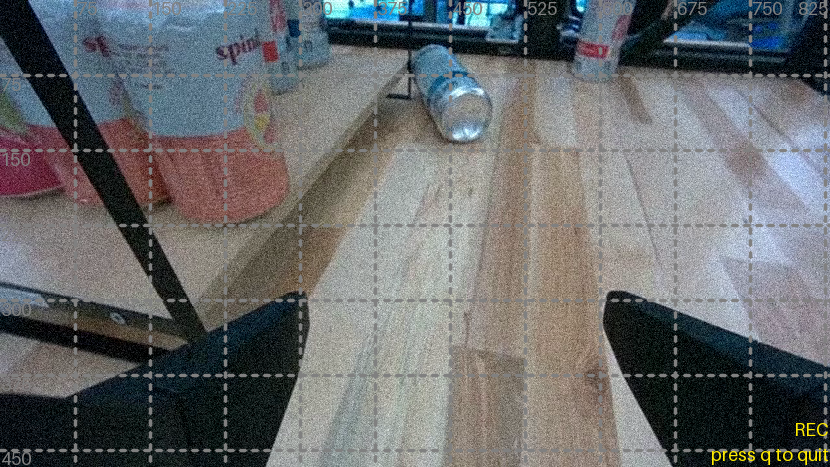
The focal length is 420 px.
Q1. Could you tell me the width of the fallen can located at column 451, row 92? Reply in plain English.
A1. roughly 5.9 cm

